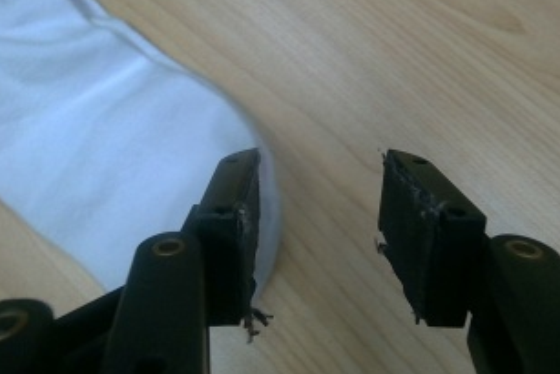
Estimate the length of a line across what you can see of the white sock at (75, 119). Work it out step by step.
Real size ≈ 9.0 cm
Endpoints: (11, 207), (137, 36)
Size in pixels = sqrt((137 - 11)^2 + (207 - 36)^2) = 212 px
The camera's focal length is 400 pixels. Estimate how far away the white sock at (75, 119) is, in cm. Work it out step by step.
Depth = focal length * real size / size in pixels = 400 * 9.0 / 212 = 17.0 cm
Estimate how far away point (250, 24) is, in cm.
17.8
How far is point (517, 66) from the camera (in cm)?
17.5
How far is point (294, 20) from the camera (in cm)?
17.9
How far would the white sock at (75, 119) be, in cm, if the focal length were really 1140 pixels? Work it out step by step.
Depth = focal length * real size / size in pixels = 1140 * 9.0 / 212 = 48.4 cm
